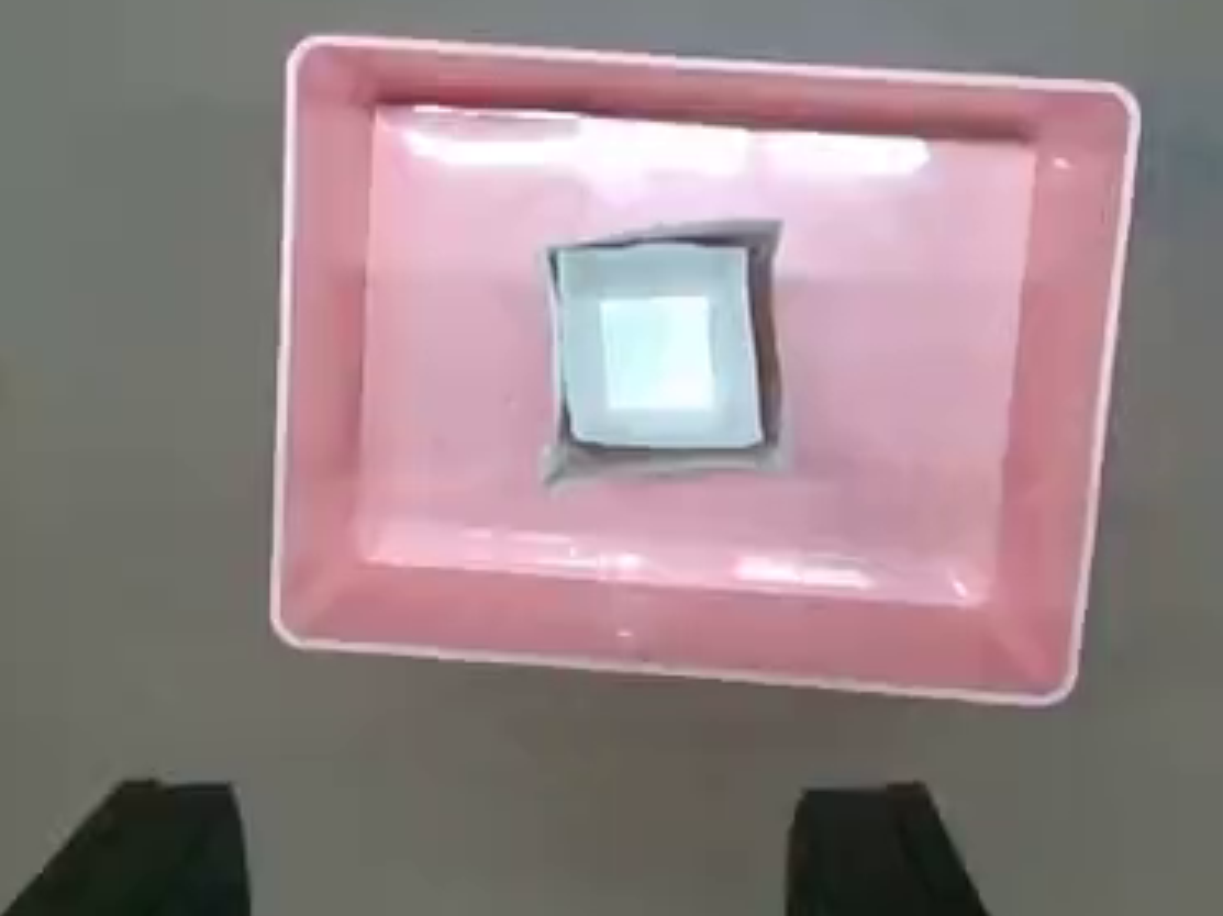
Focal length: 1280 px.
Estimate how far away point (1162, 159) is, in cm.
56.6
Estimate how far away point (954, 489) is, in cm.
58.9
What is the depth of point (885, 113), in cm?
53.9
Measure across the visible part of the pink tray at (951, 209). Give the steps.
Actual size ≈ 32.1 cm
Edge pixels: (280, 344), (1106, 396)
Apparent size = sqrt((1106 - 280)^2 + (396 - 344)^2) = 828 px
